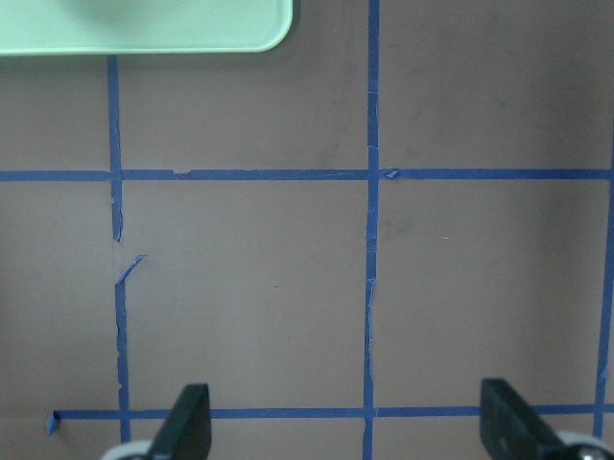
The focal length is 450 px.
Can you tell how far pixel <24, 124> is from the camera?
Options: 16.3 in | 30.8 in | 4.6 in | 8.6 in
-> 16.3 in
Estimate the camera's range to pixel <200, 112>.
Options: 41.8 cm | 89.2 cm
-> 41.8 cm
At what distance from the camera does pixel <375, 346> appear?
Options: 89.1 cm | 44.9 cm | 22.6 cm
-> 44.9 cm
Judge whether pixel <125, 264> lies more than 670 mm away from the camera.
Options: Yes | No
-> No
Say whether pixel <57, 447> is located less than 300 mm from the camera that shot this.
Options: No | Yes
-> No
